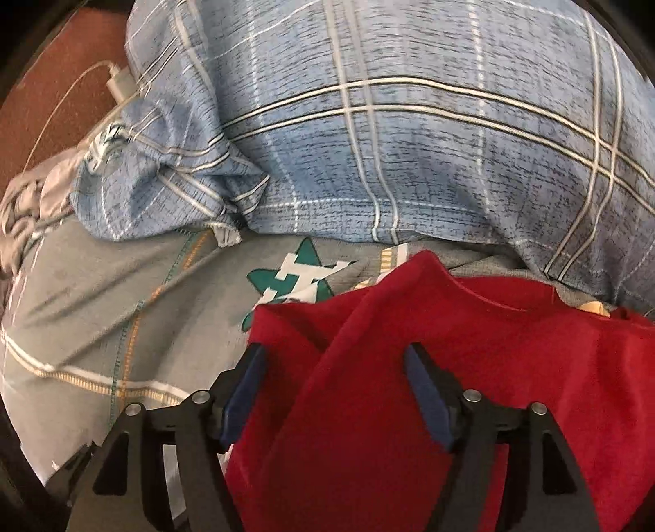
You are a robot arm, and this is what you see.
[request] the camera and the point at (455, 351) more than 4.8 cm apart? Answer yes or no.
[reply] yes
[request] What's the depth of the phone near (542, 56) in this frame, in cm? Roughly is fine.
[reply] not in frame
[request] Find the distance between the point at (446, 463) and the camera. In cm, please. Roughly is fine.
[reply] 8 cm
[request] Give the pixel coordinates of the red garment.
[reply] (368, 382)
